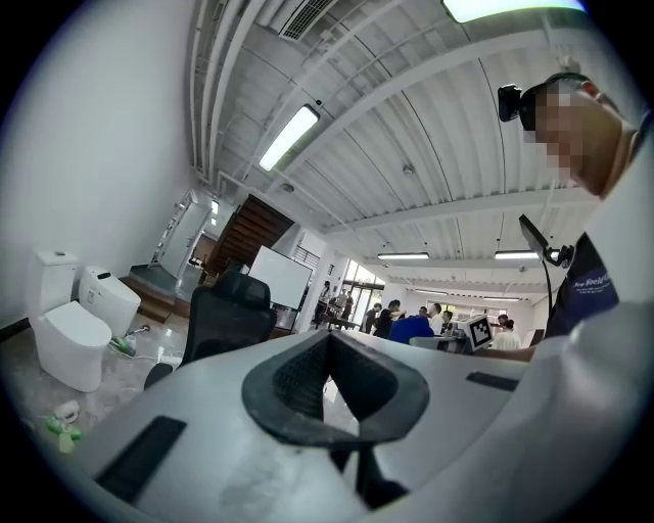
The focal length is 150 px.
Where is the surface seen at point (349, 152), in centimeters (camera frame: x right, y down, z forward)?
(25.3, -132.0, 174.1)

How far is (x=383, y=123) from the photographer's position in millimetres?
1243

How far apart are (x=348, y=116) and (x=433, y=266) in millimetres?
3682

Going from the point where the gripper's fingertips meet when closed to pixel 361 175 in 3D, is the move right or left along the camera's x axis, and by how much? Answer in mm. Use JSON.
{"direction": "right", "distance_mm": 437}

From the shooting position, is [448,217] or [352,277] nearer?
[448,217]

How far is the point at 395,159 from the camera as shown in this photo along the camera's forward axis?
160.9 centimetres

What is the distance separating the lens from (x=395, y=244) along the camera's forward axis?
354.8cm

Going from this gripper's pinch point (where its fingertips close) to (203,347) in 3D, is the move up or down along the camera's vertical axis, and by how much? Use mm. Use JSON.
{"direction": "down", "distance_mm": 459}

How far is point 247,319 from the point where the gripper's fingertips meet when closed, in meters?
0.959

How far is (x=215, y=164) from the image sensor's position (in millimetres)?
2424

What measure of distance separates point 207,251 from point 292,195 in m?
6.845

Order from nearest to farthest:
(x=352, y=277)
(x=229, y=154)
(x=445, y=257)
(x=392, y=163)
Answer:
(x=392, y=163) → (x=229, y=154) → (x=445, y=257) → (x=352, y=277)

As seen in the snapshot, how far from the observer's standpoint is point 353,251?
4.469 m

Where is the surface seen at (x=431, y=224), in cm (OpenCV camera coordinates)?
(178.0, -57.4, 240.8)

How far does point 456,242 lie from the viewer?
255.8 centimetres

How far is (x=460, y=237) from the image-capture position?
2369 millimetres

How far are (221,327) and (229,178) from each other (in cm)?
283.5

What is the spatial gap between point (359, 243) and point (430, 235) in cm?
188.1

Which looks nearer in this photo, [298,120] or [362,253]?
[298,120]

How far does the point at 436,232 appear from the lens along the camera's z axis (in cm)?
253.7

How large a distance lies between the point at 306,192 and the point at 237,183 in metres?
1.412

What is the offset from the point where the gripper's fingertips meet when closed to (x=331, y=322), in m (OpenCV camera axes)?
(0.034, 1.602, 3.639)

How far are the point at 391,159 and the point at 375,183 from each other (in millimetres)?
481

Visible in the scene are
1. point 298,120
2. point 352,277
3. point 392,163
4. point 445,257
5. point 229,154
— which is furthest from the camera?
point 352,277

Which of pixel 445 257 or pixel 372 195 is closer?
pixel 372 195

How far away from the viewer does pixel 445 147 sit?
119.7cm

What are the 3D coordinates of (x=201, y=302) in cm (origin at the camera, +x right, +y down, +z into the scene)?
(-73.3, 26.4, 72.3)
